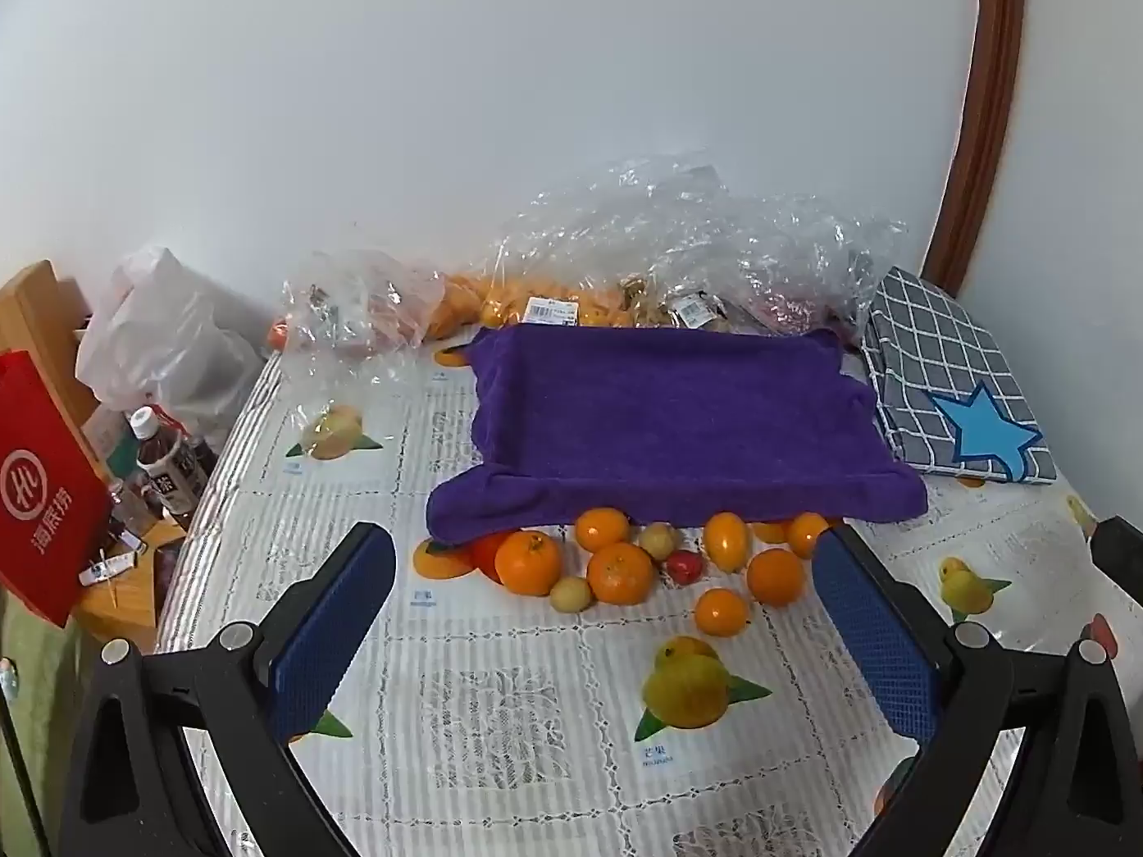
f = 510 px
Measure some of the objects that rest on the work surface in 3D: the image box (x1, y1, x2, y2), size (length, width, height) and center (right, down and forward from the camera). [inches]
orange tangerine: [694, 588, 749, 636], [1.2, 0.9, 0.9], [3.5, 4.7, 11.5] in
orange tangerine: [494, 530, 562, 596], [1.5, 1.1, 1.3], [-1.1, 3.5, 12.2] in
orange tangerine: [586, 541, 657, 605], [1.5, 1.2, 1.1], [1.2, 3.8, 12.2] in
orange tangerine: [746, 548, 805, 606], [1.4, 1.2, 1.1], [5.2, 4.1, 12.1] in
red fruit: [663, 549, 705, 586], [0.8, 0.8, 0.6], [2.9, 3.7, 12.7] in
orange tangerine: [702, 512, 750, 573], [1.4, 1.1, 1.0], [4.1, 3.3, 13.0] in
purple towel: [427, 324, 927, 545], [15.0, 9.2, 1.4], [3.7, -0.3, 16.6] in

